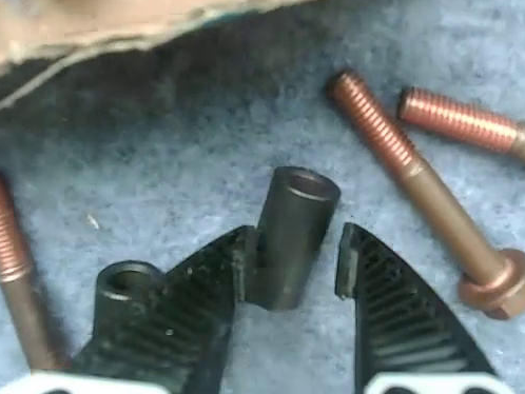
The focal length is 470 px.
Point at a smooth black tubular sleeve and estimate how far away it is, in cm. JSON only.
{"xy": [300, 202], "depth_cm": 11.4}
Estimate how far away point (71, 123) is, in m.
0.129
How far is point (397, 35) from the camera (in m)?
0.117
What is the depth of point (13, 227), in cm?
13.4
